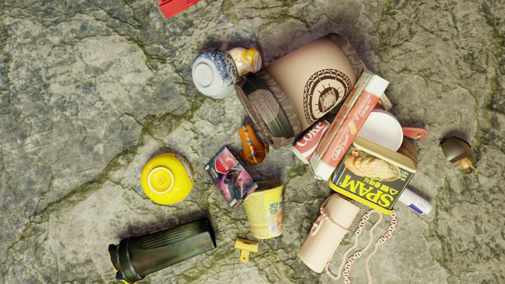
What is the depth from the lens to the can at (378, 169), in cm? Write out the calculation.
Opposite edges: (404, 138), (364, 204)
Actual span parallel to the image plane ≈ 15.5 cm
Span in the image = √((404 − 364)² + (204 − 138)²) = 77 px
Focal length ≈ 360 px
Distance = focal length × actual span / span in the image = 360 × 15.5 / 77 = 72.5 cm
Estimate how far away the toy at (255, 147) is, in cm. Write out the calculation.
Opposite edges: (249, 124), (249, 163)
Actual span parallel to the image plane ≈ 8.3 cm
Span in the image = 163 − 124 = 39 px
Distance = focal length × actual span / span in the image = 360 × 8.3 / 39 = 76.6 cm
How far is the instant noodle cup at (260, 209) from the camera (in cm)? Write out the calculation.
Opposite edges: (263, 181), (263, 239)
Actual span parallel to the image plane ≈ 12.5 cm
Span in the image = 239 − 181 = 58 px
Distance = focal length × actual span / span in the image = 360 × 12.5 / 58 = 77.6 cm
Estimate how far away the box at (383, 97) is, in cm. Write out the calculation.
Opposite edges: (350, 52), (389, 109)
Actual span parallel to the image plane ≈ 14.9 cm
Span in the image = √((389 − 350)² + (109 − 52)²) = 69 px
Distance = focal length × actual span / span in the image = 360 × 14.9 / 69 = 77.7 cm
